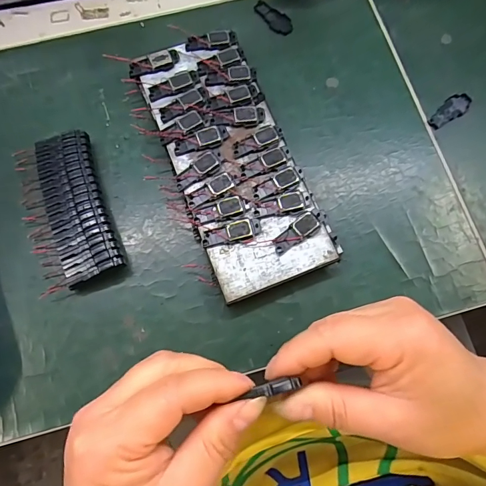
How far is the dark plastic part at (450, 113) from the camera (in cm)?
30.7
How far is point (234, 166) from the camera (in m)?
0.273
